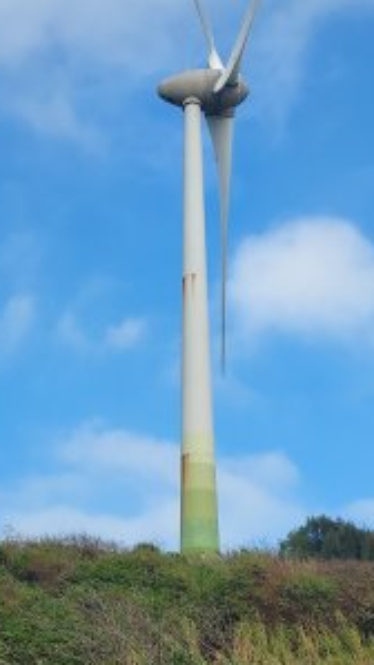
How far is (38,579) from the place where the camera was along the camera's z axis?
32.7 metres

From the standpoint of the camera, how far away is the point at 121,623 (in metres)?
23.6

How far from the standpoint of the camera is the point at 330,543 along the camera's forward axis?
4655 cm

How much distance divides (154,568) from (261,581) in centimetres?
390

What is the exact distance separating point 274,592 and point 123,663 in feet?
29.8

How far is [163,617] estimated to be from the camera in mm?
24846

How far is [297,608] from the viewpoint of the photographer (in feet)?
88.5

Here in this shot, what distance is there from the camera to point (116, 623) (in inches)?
918

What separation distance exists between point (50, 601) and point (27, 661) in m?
2.93

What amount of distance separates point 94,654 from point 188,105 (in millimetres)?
20424

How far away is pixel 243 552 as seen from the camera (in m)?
33.5

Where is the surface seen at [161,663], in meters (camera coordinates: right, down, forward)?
(-0.38, 4.94, 17.61)

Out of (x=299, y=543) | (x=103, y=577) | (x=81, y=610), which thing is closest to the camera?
(x=81, y=610)

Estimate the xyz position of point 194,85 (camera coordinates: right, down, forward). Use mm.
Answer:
(232, -7791, 38213)

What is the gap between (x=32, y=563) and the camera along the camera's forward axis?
33.5m

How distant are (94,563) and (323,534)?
16.9 metres

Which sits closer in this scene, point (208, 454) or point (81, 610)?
point (81, 610)

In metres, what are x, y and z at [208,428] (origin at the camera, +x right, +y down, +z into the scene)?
(0.60, 2.75, 34.17)

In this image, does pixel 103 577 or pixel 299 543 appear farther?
pixel 299 543

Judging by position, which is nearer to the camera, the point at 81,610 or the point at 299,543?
the point at 81,610

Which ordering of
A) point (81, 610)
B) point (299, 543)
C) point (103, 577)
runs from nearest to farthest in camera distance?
point (81, 610)
point (103, 577)
point (299, 543)

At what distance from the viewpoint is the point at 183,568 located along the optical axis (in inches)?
1210

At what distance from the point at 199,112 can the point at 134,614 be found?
1898 centimetres
